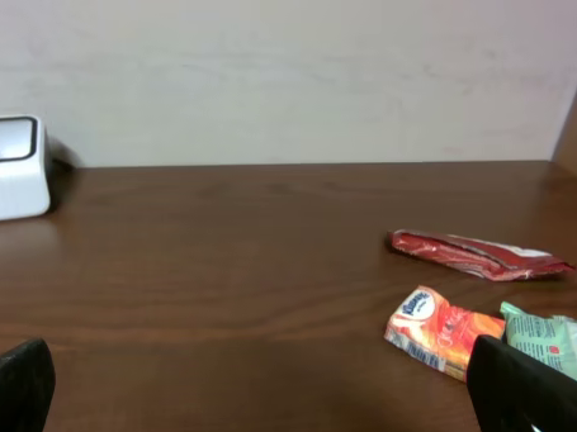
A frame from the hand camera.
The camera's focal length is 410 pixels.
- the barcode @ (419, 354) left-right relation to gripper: right
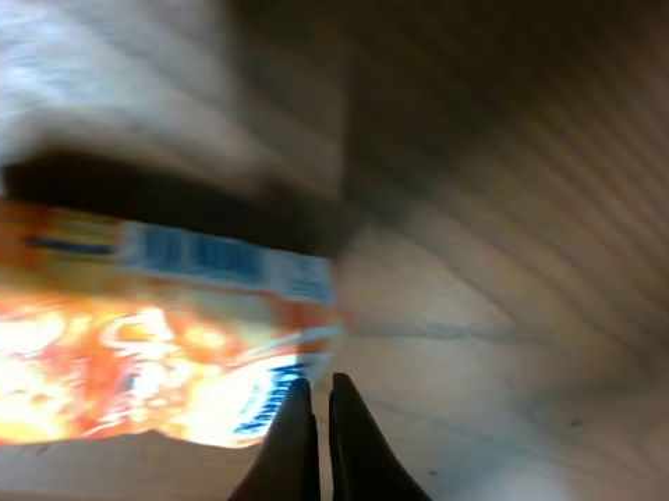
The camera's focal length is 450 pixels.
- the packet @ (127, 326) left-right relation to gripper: left
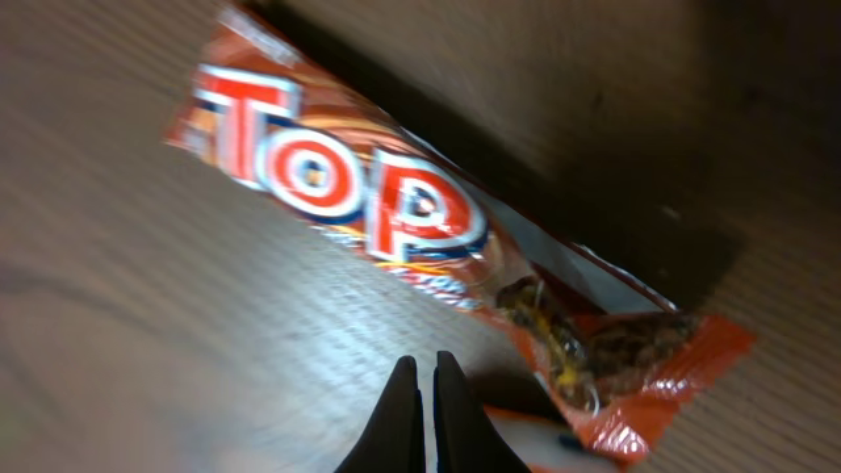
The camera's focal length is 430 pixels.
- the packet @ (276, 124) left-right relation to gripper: left
